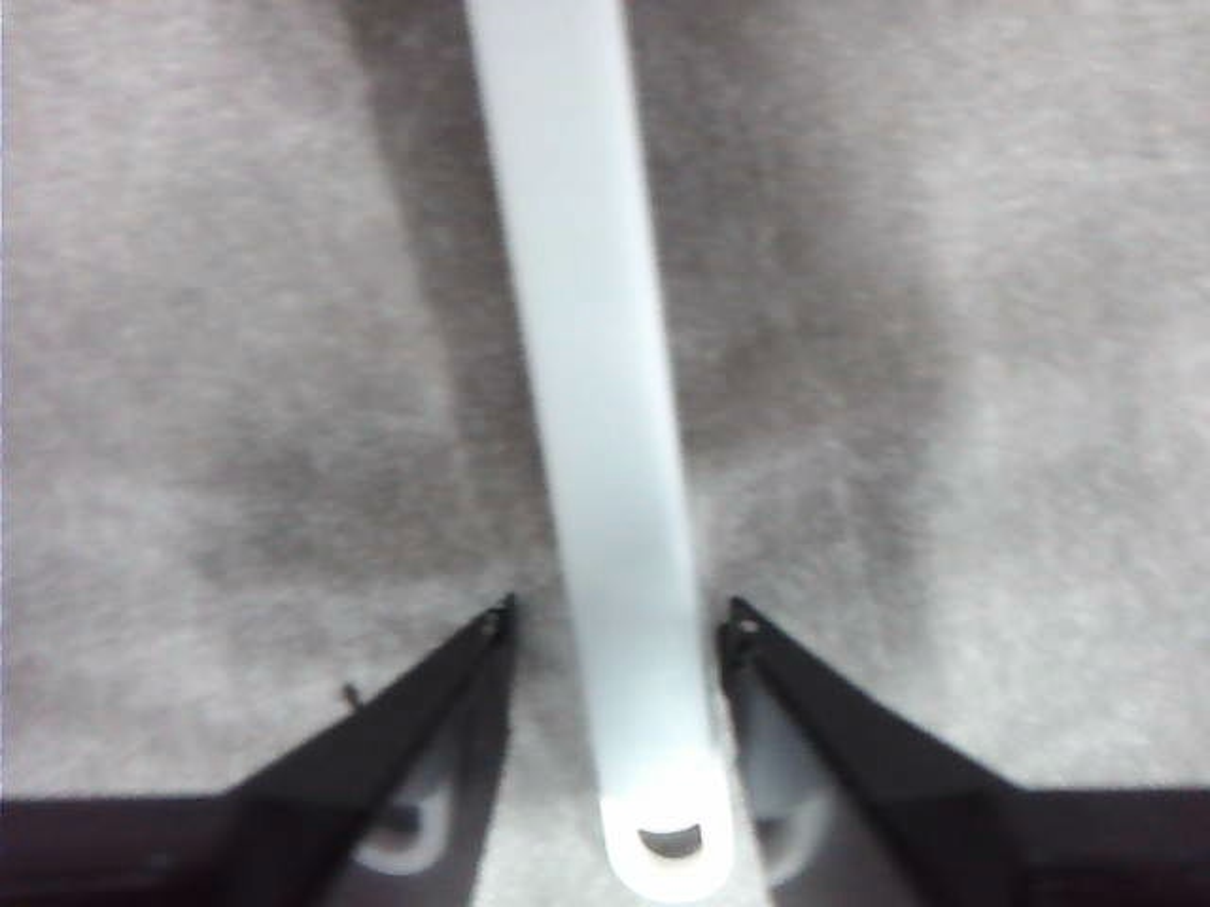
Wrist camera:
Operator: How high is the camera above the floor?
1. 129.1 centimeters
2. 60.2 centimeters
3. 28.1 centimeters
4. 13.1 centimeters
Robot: 4
